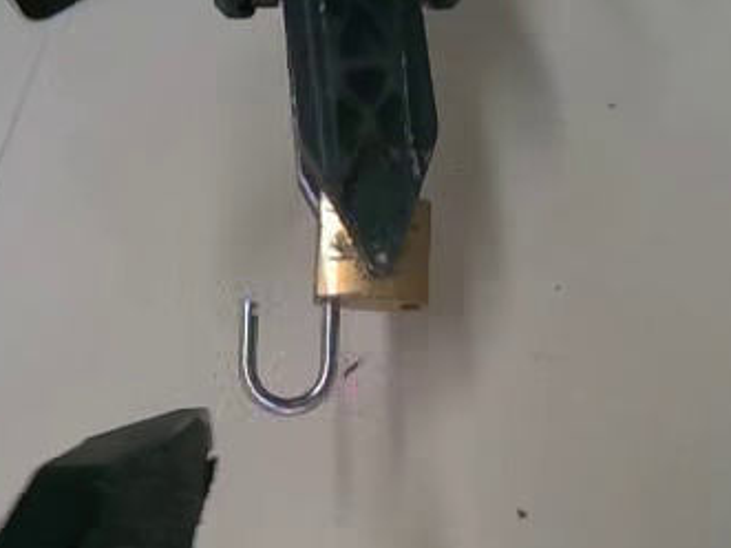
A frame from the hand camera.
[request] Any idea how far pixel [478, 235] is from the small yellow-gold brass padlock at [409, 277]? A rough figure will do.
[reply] 5 cm
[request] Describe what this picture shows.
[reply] A gold-coloured padlock with an open silver shackle is seen against a pale surface, with dark gripper parts at the top and lower left.
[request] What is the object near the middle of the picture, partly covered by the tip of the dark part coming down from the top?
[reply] It is a brass padlock with its shackle open.
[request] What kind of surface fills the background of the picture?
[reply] It is a plain, pale grey or off-white surface with a few small dark specks on it.
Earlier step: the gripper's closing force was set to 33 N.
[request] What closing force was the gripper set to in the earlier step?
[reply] 33 N
